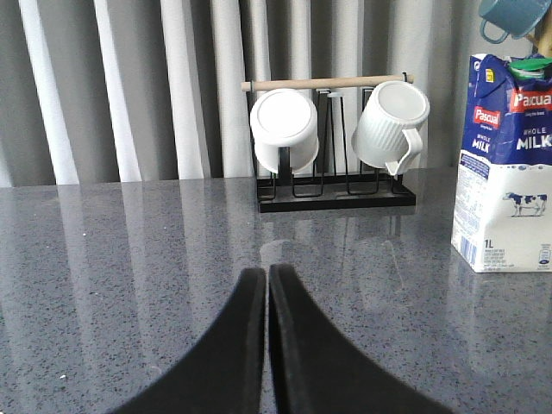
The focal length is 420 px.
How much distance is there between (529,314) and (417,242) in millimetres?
149

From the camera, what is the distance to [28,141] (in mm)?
782

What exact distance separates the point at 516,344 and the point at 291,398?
309 mm

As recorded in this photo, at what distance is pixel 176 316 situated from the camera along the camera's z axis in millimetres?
359

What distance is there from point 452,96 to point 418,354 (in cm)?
62.0

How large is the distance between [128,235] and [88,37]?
405mm

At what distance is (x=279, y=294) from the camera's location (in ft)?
0.313

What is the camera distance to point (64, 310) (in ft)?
1.236

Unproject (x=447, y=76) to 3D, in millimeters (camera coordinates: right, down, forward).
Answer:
(316, -207, 789)

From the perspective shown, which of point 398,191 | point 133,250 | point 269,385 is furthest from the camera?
point 398,191

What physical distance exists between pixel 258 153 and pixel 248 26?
257 millimetres

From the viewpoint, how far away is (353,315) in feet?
1.153

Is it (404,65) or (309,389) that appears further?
(404,65)

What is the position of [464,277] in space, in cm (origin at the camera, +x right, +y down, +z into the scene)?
(17.8, 8.5, 40.4)

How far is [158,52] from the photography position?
29.38 inches

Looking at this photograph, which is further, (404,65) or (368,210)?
(404,65)

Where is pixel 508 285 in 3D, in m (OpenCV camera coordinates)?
(0.210, 0.089, 0.386)

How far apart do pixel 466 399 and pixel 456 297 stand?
0.393 ft

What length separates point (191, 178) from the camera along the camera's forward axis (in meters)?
0.780

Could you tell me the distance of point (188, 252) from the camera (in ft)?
1.569

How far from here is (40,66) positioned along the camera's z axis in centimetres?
71.0

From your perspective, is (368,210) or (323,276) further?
(368,210)

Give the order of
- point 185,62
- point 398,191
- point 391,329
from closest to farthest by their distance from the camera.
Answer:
1. point 391,329
2. point 398,191
3. point 185,62
